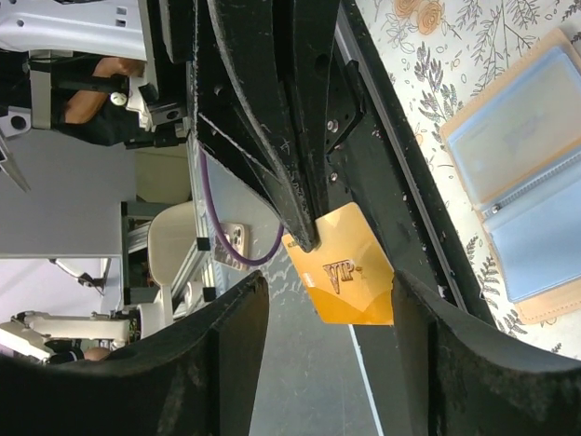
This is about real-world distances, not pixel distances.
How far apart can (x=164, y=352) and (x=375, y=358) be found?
32.9cm

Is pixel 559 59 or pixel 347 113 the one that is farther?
pixel 347 113

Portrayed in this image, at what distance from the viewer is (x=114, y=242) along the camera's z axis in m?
2.161

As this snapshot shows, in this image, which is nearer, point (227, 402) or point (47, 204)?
point (227, 402)

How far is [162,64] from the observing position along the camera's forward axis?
17.6cm

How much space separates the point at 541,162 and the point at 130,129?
1481mm

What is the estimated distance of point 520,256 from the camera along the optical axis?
24.0 centimetres

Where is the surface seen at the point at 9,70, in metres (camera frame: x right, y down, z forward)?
(-0.484, -0.256, 0.752)

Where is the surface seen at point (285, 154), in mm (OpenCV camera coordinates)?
(-2, -26, 165)

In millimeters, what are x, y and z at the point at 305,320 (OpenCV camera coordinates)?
(20, 125, 487)

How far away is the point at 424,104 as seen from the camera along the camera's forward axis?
33.4cm

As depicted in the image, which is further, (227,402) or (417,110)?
(417,110)

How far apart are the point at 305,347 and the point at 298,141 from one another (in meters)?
0.368

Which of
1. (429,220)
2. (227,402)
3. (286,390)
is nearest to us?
(227,402)

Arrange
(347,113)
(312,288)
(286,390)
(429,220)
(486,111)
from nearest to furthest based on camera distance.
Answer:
(312,288) → (486,111) → (429,220) → (347,113) → (286,390)

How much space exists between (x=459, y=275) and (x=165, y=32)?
9.90 inches

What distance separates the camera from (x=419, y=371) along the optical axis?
0.327 ft

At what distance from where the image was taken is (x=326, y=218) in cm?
17.2

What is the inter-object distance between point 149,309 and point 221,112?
0.885 meters

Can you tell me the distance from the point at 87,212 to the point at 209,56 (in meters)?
2.201

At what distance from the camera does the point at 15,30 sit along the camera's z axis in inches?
15.25

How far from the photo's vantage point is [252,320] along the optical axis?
120 mm

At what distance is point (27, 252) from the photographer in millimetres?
2015
